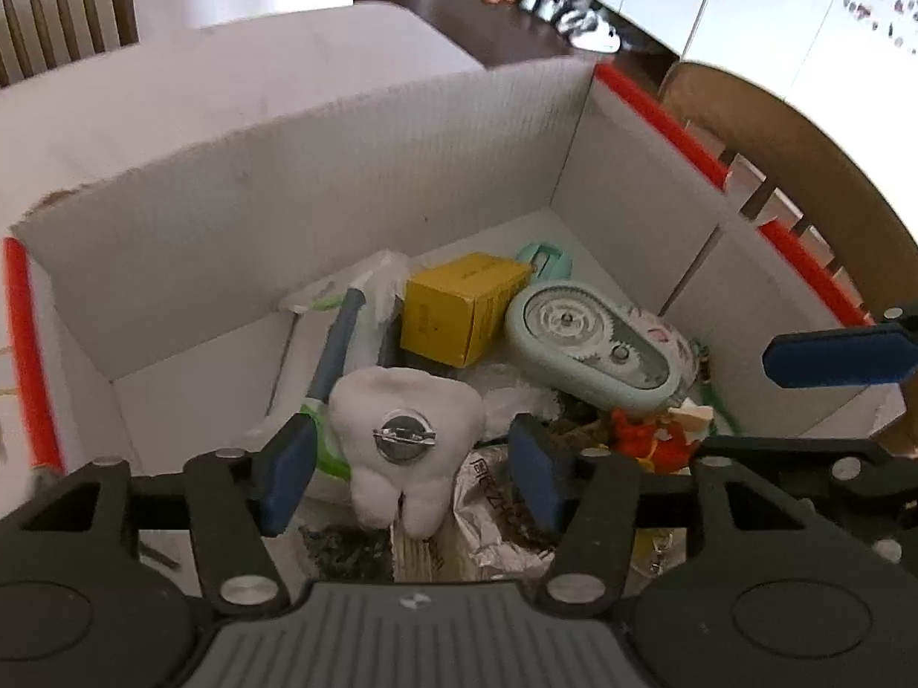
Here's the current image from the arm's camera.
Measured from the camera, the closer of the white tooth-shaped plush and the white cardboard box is the white tooth-shaped plush.
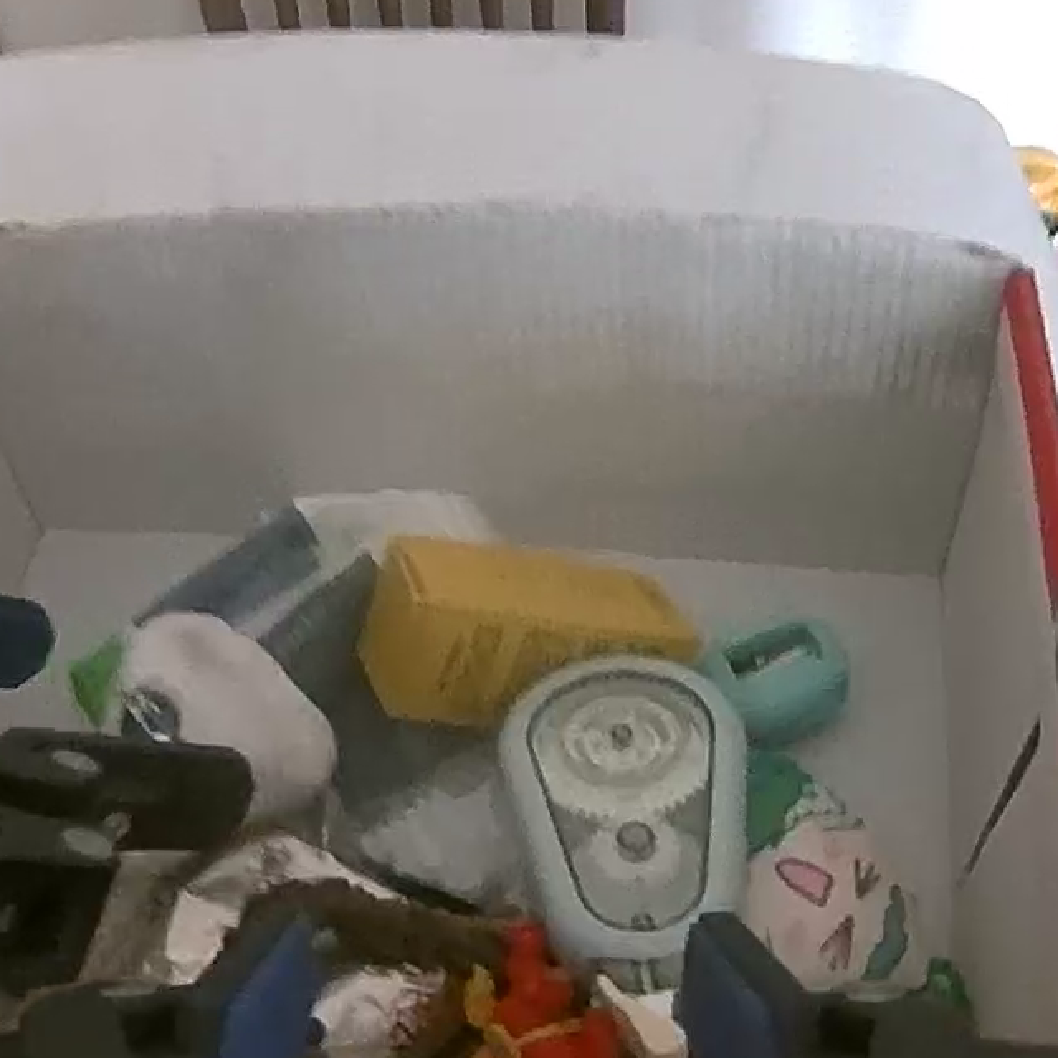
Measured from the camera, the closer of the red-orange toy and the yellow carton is the red-orange toy.
